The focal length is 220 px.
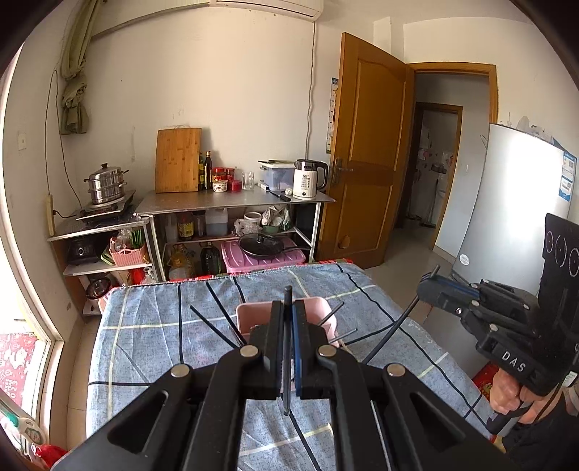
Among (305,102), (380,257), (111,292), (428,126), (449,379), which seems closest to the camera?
(449,379)

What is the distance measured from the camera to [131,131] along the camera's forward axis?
107.4 centimetres

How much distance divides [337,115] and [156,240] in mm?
1344

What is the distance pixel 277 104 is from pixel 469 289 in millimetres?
1669

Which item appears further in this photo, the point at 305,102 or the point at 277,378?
the point at 305,102

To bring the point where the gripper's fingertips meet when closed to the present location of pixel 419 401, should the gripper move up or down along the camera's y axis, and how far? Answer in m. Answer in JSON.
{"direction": "down", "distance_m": 0.016}

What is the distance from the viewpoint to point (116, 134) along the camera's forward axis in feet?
3.37

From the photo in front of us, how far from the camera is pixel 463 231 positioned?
83.13 inches

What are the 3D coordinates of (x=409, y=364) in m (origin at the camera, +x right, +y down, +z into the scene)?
(0.265, 0.248, 0.380)

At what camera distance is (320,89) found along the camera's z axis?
142.1 cm

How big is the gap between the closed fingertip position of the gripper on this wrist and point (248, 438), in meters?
0.29

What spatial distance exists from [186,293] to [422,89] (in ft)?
11.73

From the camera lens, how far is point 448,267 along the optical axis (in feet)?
7.23

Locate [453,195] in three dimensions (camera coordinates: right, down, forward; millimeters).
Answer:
(2099, -672, 2145)

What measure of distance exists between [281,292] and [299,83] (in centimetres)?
156.8

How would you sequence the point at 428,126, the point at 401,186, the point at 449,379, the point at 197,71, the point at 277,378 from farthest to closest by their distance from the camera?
the point at 428,126 → the point at 401,186 → the point at 197,71 → the point at 449,379 → the point at 277,378

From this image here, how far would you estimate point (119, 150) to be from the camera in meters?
1.09

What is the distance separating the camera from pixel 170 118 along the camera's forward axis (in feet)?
3.78

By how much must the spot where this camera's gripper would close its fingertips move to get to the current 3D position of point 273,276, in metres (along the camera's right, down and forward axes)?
(-0.037, 0.044, 0.508)

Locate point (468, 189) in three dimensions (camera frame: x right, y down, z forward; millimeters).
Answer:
(2183, -713, 1929)

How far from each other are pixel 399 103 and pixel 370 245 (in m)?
1.29

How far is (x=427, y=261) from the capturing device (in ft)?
7.62

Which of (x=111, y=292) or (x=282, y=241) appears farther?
(x=282, y=241)

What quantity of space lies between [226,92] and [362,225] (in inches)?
57.73

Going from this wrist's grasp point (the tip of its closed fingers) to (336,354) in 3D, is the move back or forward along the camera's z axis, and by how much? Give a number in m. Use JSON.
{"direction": "back", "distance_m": 0.055}

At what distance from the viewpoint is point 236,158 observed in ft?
4.82

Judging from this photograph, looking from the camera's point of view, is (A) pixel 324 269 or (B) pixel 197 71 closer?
(A) pixel 324 269
